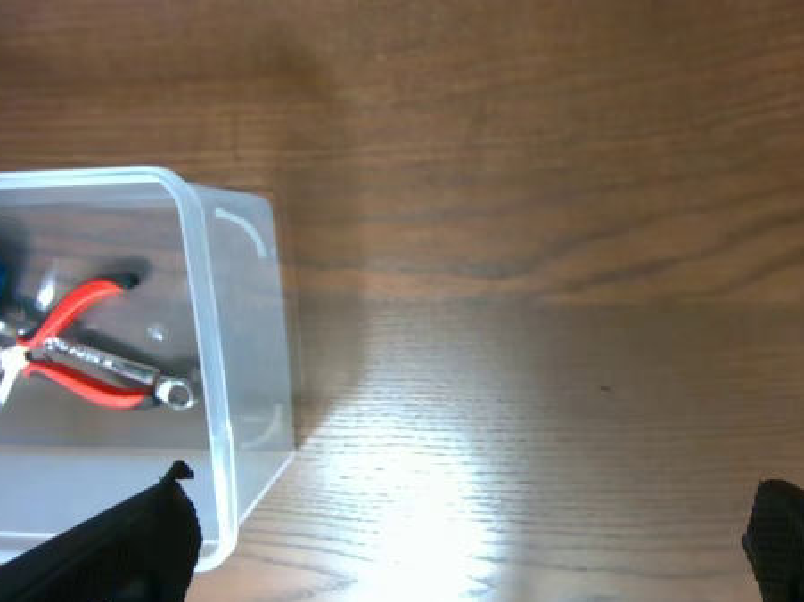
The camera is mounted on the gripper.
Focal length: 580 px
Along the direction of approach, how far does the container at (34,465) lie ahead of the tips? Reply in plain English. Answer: About 23.1cm, forward only.
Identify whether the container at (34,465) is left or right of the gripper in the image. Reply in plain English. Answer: Looks like left.
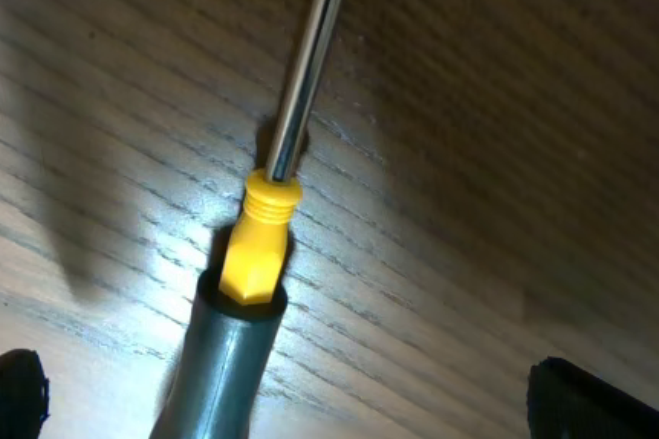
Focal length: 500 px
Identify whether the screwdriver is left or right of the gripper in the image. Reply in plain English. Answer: Looks like left.
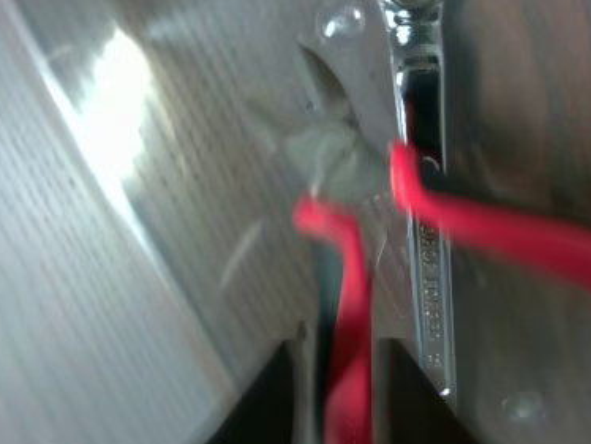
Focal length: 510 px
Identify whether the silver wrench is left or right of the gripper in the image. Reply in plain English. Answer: Looks like right.
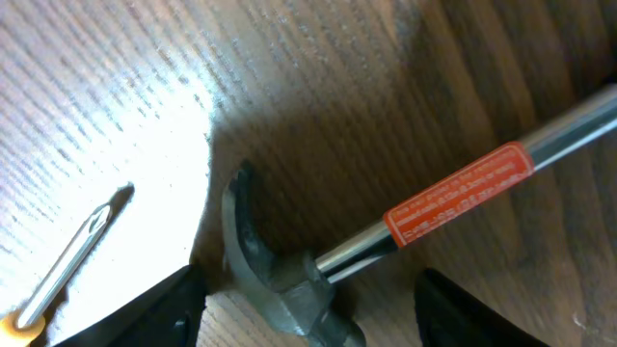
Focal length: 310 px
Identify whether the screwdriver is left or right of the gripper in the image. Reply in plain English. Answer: Looks like left.
